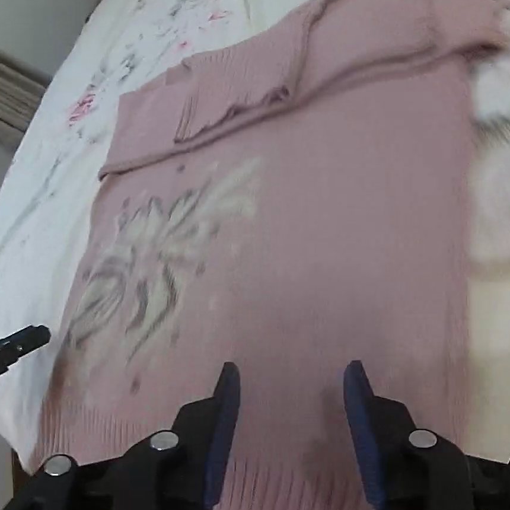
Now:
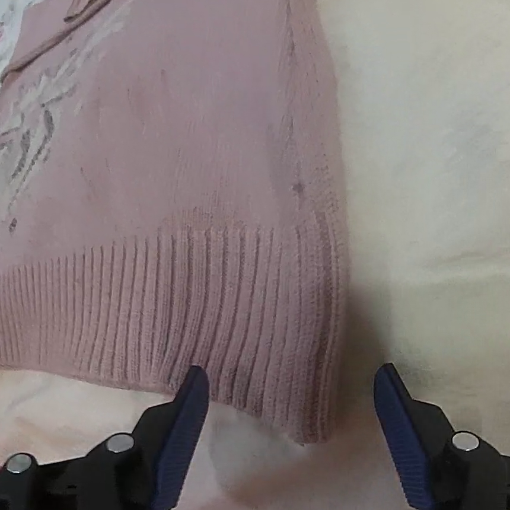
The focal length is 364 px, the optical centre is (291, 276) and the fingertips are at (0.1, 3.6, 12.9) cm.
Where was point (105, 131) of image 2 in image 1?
[246, 354]
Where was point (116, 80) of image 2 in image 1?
[254, 293]
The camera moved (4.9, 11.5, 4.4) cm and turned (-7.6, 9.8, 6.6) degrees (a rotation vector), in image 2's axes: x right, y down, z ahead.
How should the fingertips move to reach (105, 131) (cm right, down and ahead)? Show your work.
In image 1: (246, 354)
Lens distortion: too large to triangulate
Depth by eye ≈ 18.9 cm
Right of the camera ≈ -11.3 cm
Down from the camera ≈ -8.9 cm
From the fingertips = (right, down, depth) - fingertips = (-11.3, -8.9, 18.9) - (0.1, 3.6, 12.9) = (-11.4, -12.5, 6.0) cm
Is that point where the fingertips would close? no
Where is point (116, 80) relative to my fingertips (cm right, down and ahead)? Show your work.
In image 1: (254, 293)
Lens distortion: too large to triangulate
Depth by eye ≈ 19.5 cm
Right of the camera ≈ -11.6 cm
Down from the camera ≈ -13.0 cm
From the fingertips = (right, down, depth) - fingertips = (-11.6, -13.0, 19.5) - (0.1, 3.6, 12.9) = (-11.7, -16.6, 6.6) cm
Is that point where the fingertips would close? no
